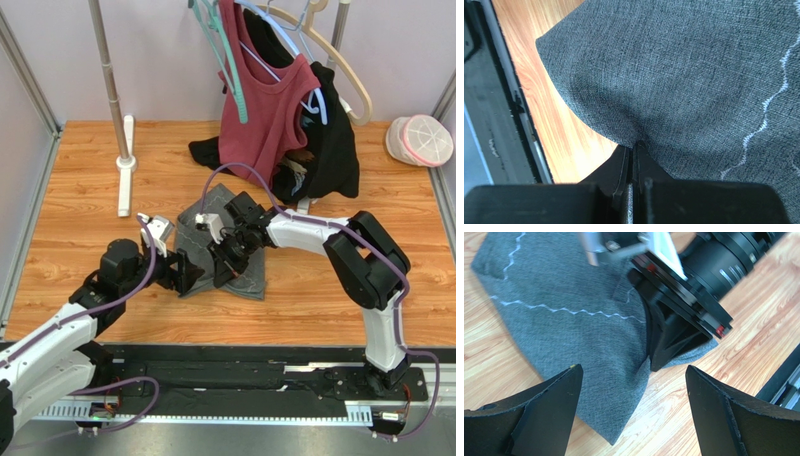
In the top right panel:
The gap from the gripper tips to the metal rail at 495,100 is around 22.2cm.
The distance separating the grip at 635,150 from the fingertips is 3.2cm.
Measured at the fingertips, my distance to the napkin at 701,75 is 6.6cm.
